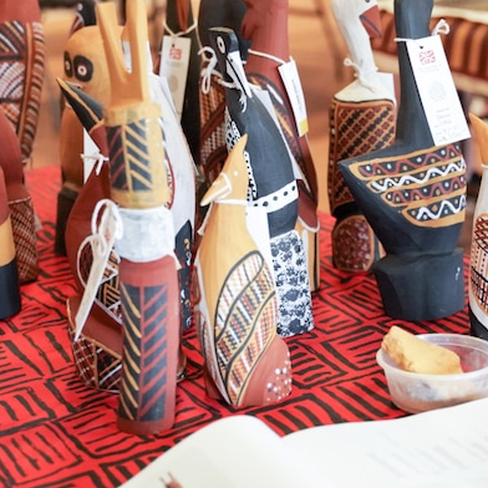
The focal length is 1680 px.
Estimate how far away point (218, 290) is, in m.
1.366
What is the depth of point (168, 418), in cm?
135.8
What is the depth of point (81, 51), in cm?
160.5
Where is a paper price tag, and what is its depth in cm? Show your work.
Location: (437, 90)
Edge pixels: (421, 39), (453, 141)
Apparent size = √((453 - 421)² + (141 - 39)²) = 107 px
Real size ≈ 9.7 cm
Distance = focal length × real size / apparent size = 1680 × 9.7 / 107 = 152.3 cm
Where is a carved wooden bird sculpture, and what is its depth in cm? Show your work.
Location: (141, 232)
Edge pixels: (126, 4), (152, 433)
Apparent size = √((152 - 126)² + (433 - 4)²) = 430 px
Real size ≈ 33.9 cm
Distance = focal length × real size / apparent size = 1680 × 33.9 / 430 = 132.4 cm
